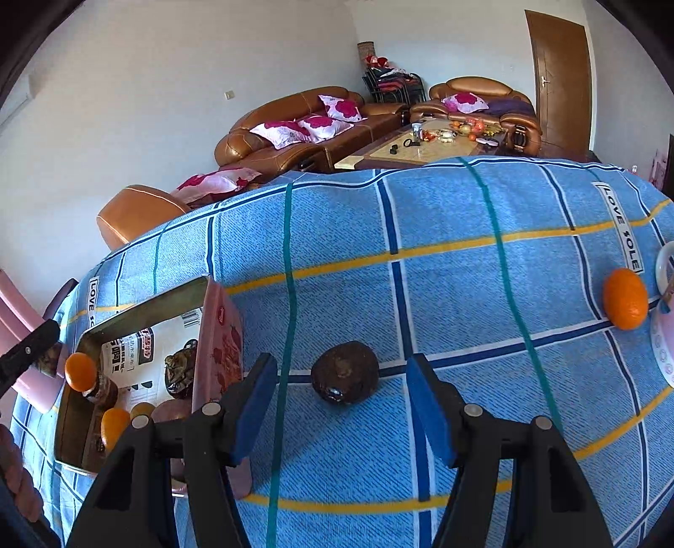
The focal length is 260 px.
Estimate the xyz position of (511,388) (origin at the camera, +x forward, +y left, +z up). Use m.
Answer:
(0.114, -0.096, -0.055)

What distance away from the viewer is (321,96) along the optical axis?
225.1cm

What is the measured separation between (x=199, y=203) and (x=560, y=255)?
1.327 metres

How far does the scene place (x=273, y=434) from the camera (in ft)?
0.428

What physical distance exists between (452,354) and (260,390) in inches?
4.27

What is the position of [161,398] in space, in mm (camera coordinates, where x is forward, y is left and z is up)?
(158, 142, -86)

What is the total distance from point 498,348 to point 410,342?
0.187 ft

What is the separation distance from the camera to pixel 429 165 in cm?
18.7

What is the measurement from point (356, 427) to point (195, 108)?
258.3 cm

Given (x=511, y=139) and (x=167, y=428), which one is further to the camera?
(x=511, y=139)

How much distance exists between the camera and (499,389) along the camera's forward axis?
11.6 cm

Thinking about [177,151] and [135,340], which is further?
[177,151]

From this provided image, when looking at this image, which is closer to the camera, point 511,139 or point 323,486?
point 323,486

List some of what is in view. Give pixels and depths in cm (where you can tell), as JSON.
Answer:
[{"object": "box", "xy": [218, 337], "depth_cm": 14.9}, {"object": "white dish", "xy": [664, 337]}, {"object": "dark brown fruit", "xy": [344, 372], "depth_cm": 12.8}, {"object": "blue checked cloth", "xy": [464, 296], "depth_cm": 16.2}]

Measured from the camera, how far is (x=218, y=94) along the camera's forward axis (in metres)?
1.690

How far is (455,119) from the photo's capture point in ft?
6.787

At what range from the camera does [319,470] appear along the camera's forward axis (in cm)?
11.1

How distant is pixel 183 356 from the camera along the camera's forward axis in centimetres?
15.4
